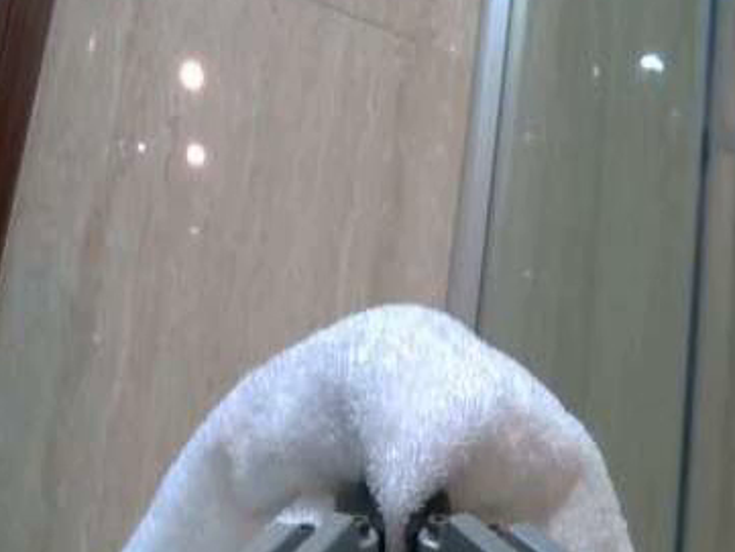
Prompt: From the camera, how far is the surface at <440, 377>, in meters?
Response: About 0.209 meters from the camera.

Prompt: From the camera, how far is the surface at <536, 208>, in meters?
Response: About 0.885 meters from the camera.

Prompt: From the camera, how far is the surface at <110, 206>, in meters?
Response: About 0.749 meters from the camera.

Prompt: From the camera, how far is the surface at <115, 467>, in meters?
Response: About 0.716 meters from the camera.

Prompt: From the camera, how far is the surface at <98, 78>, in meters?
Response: About 0.762 meters from the camera.

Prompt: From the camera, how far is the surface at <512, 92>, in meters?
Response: About 0.869 meters from the camera.

